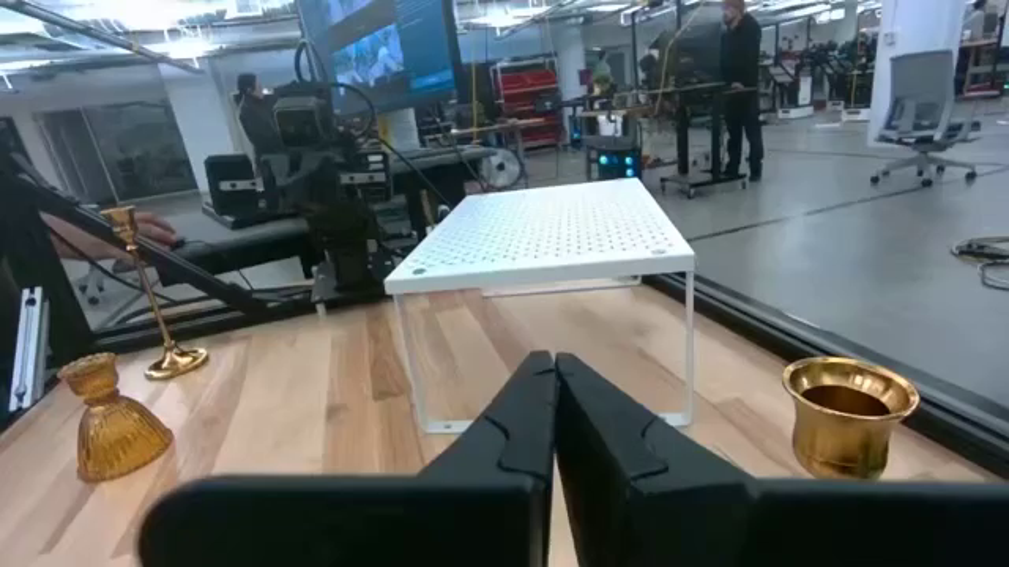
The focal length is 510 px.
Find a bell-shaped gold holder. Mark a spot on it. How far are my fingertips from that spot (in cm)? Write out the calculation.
Where the fingertips would meet: pixel (554, 373), depth ~ 10.9 cm
Bell-shaped gold holder: pixel (123, 438), depth ~ 42.4 cm
Ahead = object depth - fingertip depth = 42.4 - 10.9 = 31.5 cm
Right of the fingertips ~ -33.0 cm
Down from the fingertips ~ 10.9 cm
Distance = sqrt(ahead**2 + right**2 + down**2) = sqrt(31.5**2 + (-33.0)**2 + 10.9**2) = 46.9 cm
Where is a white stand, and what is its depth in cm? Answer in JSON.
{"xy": [587, 230], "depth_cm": 43.0}
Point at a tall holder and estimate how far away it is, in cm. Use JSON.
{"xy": [180, 361], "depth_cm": 60.1}
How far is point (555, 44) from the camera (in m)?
4.71
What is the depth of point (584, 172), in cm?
512.4
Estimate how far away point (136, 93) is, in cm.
388.4
